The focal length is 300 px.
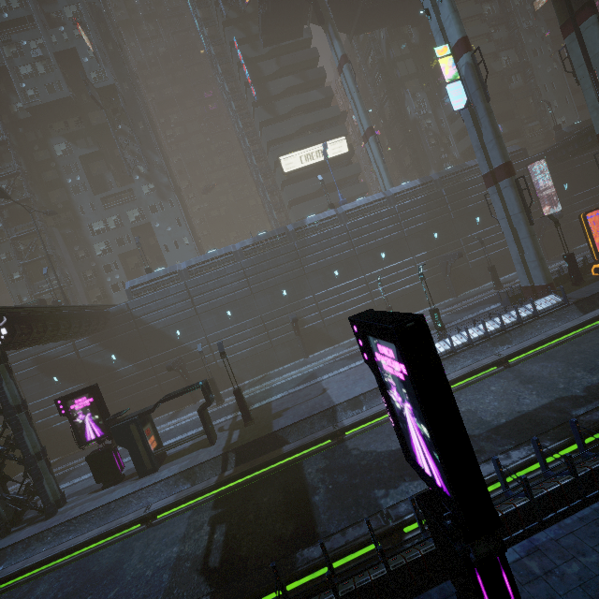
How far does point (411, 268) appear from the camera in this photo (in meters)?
33.4

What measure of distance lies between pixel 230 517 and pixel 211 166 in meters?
71.3

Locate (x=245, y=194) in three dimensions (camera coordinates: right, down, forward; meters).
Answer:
(-12.76, -24.96, 71.00)

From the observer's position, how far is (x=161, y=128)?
68.1 metres

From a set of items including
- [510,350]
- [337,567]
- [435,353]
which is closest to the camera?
[435,353]

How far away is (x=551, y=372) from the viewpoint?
1453 cm

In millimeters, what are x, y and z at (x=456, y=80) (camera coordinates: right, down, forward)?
(11107, -15549, 21219)

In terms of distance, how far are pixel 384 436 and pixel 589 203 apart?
136 ft

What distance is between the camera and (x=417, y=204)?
3350 cm

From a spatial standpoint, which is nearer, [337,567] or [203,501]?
[337,567]

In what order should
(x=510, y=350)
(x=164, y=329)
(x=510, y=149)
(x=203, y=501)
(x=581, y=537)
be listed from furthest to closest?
(x=510, y=149), (x=164, y=329), (x=510, y=350), (x=203, y=501), (x=581, y=537)

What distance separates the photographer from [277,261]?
31.7 metres

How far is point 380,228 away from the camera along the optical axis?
33219mm

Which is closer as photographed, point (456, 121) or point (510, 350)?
point (510, 350)

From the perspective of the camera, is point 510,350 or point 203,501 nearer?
point 203,501

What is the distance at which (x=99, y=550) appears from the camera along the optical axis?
46.0 feet

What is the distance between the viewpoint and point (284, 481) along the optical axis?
45.8 feet

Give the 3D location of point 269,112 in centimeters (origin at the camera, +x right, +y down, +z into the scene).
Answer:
(-441, -2704, 4338)

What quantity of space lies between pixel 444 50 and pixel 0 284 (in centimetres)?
9427

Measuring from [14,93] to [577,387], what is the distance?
6588cm

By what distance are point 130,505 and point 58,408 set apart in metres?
7.13

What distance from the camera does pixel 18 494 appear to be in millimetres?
16641

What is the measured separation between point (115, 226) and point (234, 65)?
30195 millimetres
